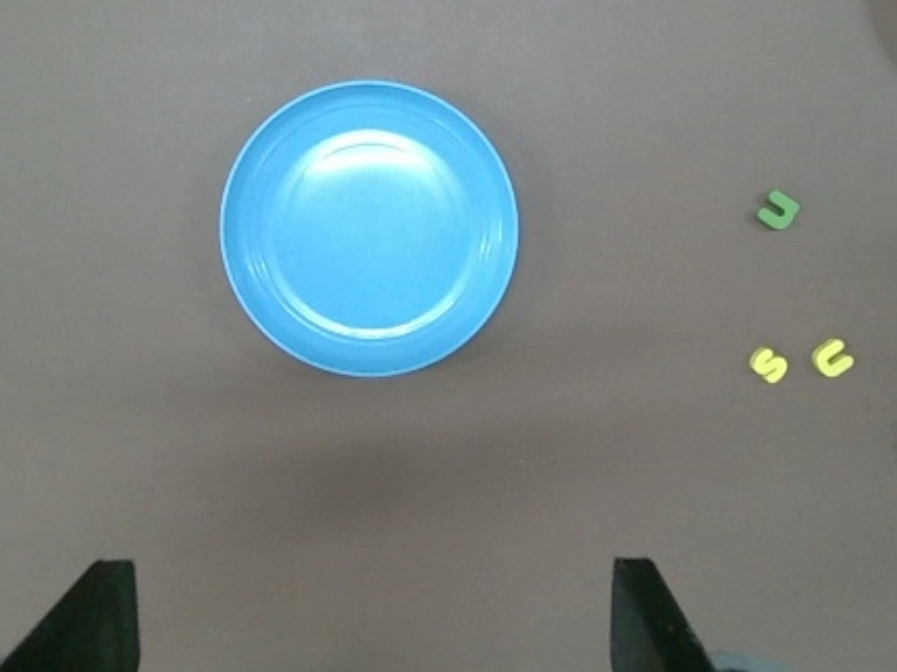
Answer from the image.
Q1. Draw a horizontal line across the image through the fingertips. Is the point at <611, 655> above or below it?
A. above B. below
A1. B

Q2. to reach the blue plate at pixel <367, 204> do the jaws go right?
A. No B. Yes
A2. A

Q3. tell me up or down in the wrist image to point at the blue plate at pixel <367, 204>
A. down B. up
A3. B

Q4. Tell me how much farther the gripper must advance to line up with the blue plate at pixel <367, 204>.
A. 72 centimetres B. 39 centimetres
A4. B

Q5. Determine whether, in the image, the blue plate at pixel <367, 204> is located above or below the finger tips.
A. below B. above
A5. B

